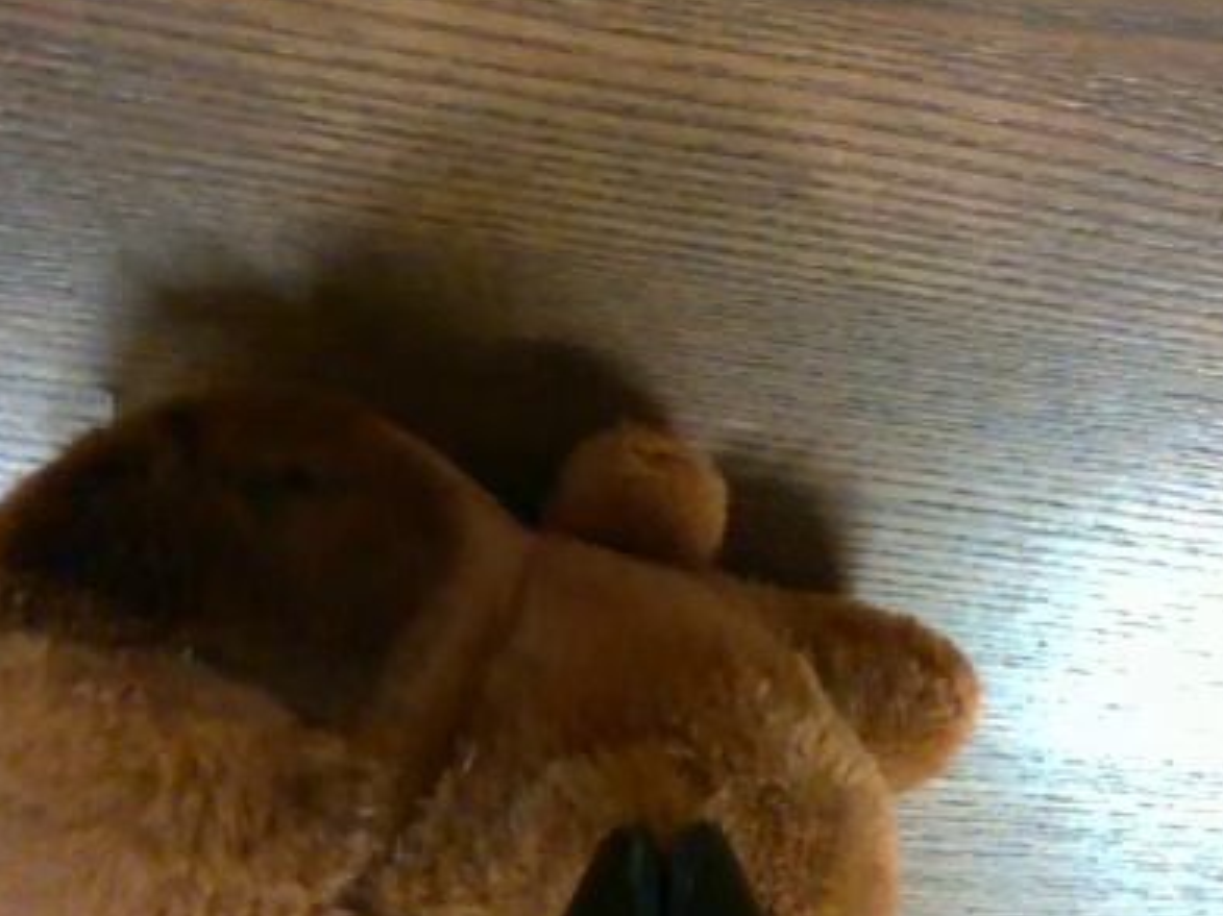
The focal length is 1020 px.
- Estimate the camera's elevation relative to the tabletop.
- The camera is at 13.1 centimetres.
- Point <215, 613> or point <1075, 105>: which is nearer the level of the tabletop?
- Point <1075, 105> is lower.
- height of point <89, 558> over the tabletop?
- Its height is 4.1 centimetres.
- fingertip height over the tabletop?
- The drop is 6.1 centimetres.
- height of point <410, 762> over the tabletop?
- It's 4.9 centimetres up.
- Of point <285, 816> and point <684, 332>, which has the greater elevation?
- It's point <285, 816>.
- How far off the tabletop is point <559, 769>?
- Its height is 5.1 centimetres.
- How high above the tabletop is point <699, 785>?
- It's 5.2 centimetres up.
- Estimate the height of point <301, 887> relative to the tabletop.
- Its height is 5.7 centimetres.
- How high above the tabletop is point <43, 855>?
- It's 5.6 centimetres up.
